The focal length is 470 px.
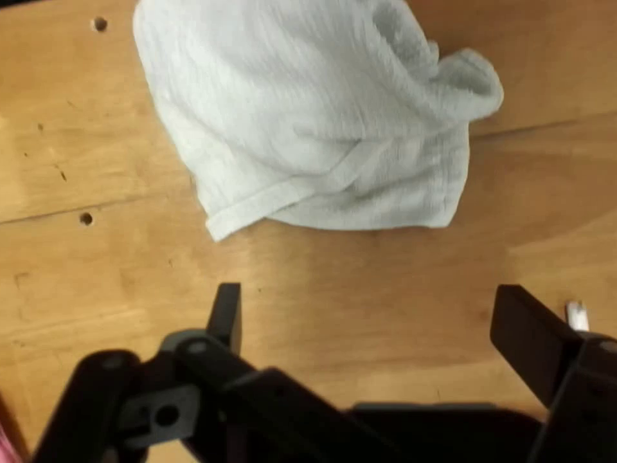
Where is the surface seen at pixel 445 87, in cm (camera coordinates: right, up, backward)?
(8.1, 8.5, -28.6)

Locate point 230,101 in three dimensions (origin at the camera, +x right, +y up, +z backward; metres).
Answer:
(-0.048, 0.080, -0.289)

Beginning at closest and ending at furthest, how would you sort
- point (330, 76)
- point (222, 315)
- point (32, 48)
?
1. point (222, 315)
2. point (330, 76)
3. point (32, 48)

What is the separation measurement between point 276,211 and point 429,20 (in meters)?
0.156

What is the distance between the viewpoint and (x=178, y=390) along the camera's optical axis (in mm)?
109

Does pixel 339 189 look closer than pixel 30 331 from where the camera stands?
Yes

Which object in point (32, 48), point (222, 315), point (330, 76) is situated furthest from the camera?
point (32, 48)

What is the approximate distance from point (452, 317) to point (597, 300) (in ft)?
0.314

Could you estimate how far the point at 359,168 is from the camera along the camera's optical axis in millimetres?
316

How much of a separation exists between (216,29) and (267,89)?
45 mm

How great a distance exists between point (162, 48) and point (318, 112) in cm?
10.6

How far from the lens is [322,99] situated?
28.2cm

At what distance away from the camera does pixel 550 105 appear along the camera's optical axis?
313mm

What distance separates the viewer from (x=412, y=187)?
316mm

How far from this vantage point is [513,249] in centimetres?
32.5

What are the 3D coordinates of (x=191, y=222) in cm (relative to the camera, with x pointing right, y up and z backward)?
(-8.2, 0.6, -32.7)

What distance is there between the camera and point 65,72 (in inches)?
12.31

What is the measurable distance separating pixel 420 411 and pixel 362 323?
0.788 ft

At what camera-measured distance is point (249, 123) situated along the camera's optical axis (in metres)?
0.291

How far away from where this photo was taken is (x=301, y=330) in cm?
33.6

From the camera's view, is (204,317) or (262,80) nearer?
(262,80)

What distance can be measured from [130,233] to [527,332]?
0.268 metres

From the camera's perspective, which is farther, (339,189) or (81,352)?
(81,352)
